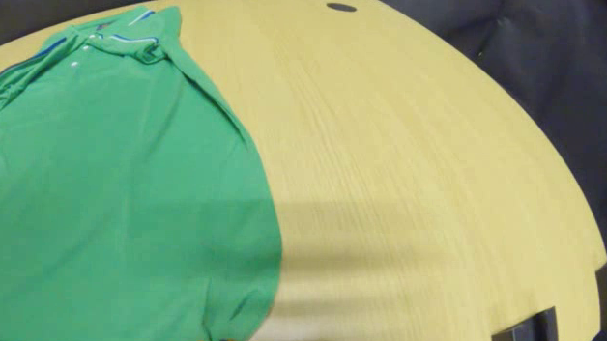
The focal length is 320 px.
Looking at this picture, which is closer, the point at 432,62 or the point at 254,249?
the point at 254,249

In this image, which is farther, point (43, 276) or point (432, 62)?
point (432, 62)

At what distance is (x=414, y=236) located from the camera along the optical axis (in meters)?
0.195

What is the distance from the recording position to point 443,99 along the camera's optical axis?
12.55 inches

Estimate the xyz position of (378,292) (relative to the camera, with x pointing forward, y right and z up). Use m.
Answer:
(0.165, 0.047, -0.076)

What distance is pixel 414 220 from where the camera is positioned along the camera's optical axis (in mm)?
203

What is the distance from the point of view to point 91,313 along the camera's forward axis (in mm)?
124

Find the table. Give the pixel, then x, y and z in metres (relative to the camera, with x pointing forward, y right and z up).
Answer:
(424, 178), at (0.232, 0.096, -0.003)

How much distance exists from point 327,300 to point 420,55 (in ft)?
1.282

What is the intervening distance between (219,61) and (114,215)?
0.742 feet

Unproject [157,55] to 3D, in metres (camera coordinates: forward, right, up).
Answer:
(0.300, -0.151, 0.153)

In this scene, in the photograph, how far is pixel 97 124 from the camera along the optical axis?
0.745 feet

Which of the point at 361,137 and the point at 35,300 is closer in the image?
the point at 35,300

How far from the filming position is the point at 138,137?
0.220 m

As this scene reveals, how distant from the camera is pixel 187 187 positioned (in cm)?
19.3

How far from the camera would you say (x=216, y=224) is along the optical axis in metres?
0.178

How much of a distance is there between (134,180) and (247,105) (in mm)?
121

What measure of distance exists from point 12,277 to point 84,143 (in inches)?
5.44

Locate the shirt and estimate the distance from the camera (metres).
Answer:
[96, 216], 0.167 metres
